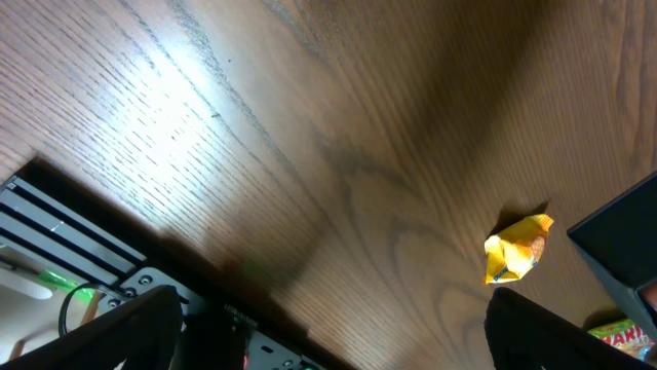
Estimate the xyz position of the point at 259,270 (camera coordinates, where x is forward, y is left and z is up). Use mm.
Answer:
(319, 68, -81)

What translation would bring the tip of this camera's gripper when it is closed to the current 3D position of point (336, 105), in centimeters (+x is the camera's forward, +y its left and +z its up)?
(15.0, -0.5, 9.3)

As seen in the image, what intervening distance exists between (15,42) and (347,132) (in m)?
0.211

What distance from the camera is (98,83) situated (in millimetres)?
211

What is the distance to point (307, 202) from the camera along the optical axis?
11.30 inches

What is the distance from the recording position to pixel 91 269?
0.853 ft

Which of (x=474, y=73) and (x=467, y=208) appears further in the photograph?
(x=467, y=208)

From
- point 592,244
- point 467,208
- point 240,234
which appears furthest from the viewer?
point 592,244

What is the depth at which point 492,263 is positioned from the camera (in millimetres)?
354

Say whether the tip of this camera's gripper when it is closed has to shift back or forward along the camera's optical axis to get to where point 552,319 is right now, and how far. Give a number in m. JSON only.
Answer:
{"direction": "back", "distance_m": 0.023}

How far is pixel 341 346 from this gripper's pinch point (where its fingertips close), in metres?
0.354

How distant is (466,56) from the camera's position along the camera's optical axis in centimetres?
24.2

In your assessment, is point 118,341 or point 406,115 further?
point 406,115

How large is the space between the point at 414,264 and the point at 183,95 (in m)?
0.269

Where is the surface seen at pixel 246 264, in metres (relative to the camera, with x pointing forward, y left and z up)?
(0.312, 0.078, -0.074)

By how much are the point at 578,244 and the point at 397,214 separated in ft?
0.696

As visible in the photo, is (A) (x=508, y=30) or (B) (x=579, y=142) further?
(B) (x=579, y=142)

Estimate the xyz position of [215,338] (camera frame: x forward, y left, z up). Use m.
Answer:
(0.300, 0.105, -0.138)

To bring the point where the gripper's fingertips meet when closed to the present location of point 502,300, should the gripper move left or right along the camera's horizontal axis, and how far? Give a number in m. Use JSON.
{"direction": "right", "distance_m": 0.046}

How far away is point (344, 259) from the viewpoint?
330 mm

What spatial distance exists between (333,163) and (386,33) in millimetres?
103

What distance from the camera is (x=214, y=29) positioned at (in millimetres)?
206

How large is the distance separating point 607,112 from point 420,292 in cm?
24.9

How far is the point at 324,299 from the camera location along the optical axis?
357mm

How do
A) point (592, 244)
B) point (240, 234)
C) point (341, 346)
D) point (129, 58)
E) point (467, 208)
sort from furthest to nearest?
point (341, 346)
point (592, 244)
point (467, 208)
point (240, 234)
point (129, 58)

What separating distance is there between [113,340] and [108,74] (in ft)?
0.651

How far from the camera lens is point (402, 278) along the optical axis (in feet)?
1.181
